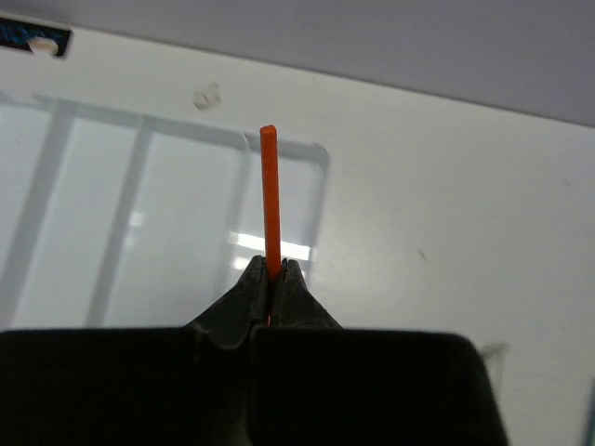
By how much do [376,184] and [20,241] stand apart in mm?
345

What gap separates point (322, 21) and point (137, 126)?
20.0 centimetres

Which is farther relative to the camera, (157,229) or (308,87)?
(308,87)

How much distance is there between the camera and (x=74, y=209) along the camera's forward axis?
34.6cm

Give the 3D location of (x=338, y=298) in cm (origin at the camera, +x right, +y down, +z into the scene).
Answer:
(4.6, 6.8, 34.5)

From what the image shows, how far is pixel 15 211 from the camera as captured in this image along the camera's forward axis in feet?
1.127

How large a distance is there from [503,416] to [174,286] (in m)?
0.327

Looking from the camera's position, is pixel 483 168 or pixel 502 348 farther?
pixel 483 168

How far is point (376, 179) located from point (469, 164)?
0.099m

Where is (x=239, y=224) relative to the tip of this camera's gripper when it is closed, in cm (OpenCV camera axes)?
(-4.4, -1.9, 20.2)

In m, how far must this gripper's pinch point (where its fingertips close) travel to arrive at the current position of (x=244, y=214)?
0.209

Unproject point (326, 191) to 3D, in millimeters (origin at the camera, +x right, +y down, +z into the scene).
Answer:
(36, -34, 363)

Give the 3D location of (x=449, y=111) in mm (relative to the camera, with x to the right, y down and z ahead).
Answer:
(168, -122, 384)

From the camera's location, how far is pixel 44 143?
1.165 feet

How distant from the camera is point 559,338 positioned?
0.348 metres

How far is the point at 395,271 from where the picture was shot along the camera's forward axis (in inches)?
13.87

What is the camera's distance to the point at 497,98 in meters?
0.366

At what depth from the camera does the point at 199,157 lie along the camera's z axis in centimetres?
35.9

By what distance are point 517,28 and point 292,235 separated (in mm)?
248

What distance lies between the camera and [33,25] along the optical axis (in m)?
0.379

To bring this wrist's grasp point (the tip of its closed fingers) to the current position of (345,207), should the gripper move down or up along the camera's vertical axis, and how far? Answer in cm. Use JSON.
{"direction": "up", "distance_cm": 3.5}

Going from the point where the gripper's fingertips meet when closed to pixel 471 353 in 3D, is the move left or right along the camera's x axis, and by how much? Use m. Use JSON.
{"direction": "right", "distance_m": 0.022}

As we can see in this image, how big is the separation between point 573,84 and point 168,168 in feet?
1.257

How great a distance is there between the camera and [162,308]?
1.097 feet
